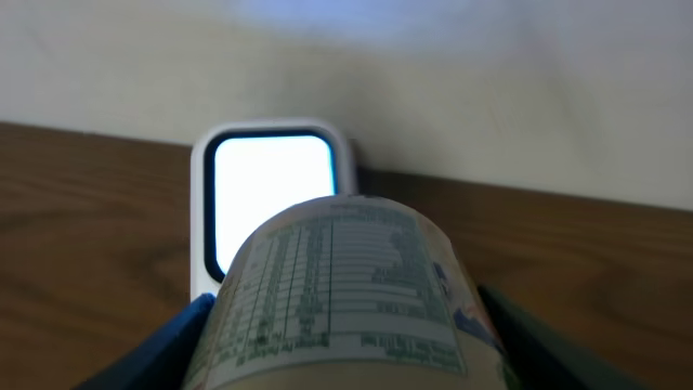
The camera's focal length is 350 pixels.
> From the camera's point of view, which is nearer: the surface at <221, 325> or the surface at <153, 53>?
the surface at <221, 325>
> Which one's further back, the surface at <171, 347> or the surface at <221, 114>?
the surface at <221, 114>
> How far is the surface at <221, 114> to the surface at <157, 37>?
approx. 2.7 in
